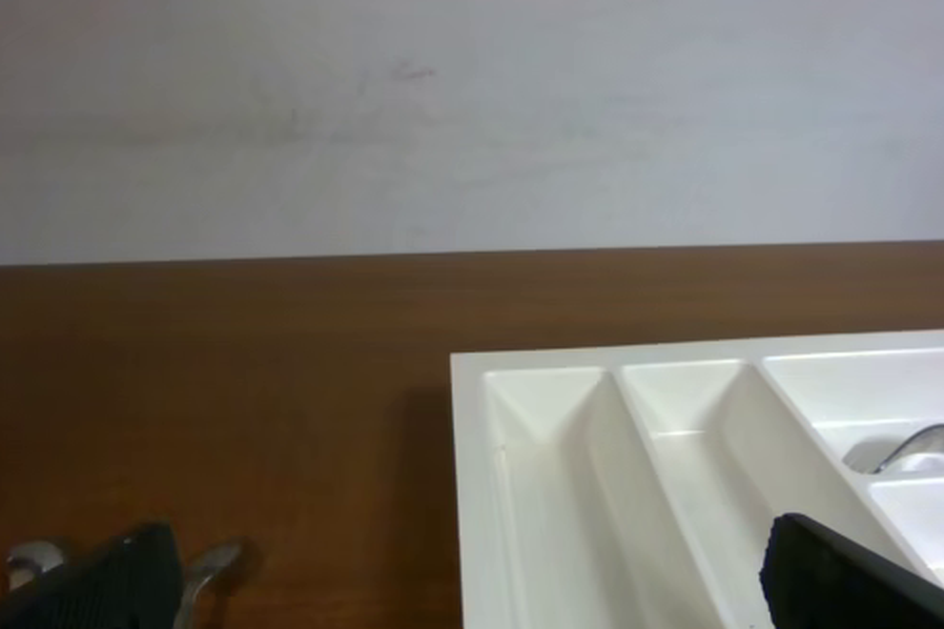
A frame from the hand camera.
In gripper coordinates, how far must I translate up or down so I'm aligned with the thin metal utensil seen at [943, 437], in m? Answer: down by 0.143 meters
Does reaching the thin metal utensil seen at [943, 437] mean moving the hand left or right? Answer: right
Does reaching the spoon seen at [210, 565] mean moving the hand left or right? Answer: left
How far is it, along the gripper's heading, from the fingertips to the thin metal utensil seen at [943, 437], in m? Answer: 0.226 meters
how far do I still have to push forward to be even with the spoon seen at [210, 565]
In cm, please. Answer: 14.1 centimeters
